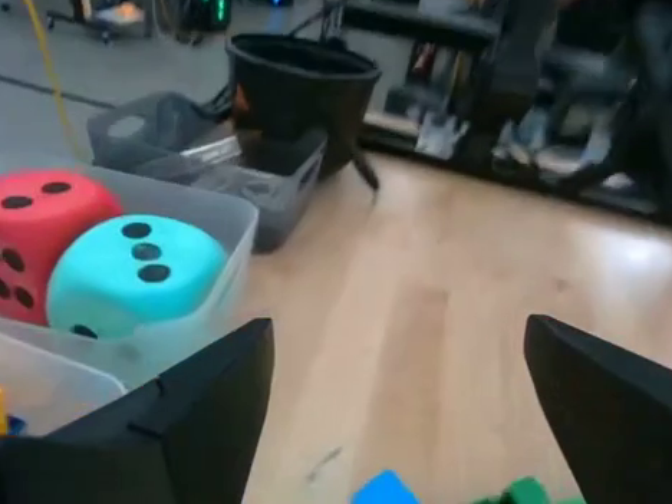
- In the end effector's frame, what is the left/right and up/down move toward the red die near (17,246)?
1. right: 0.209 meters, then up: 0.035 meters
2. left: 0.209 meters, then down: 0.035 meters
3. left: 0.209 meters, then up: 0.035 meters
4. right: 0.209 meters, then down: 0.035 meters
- 2
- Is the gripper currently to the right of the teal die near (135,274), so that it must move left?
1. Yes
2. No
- 1
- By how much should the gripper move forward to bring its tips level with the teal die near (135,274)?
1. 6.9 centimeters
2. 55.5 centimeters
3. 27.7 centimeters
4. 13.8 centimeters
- 4
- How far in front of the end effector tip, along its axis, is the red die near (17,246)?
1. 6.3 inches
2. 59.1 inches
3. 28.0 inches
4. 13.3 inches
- 1
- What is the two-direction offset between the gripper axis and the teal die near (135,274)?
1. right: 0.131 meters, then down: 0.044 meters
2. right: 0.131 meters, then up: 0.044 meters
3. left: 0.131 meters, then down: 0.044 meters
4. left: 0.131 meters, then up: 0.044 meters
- 3
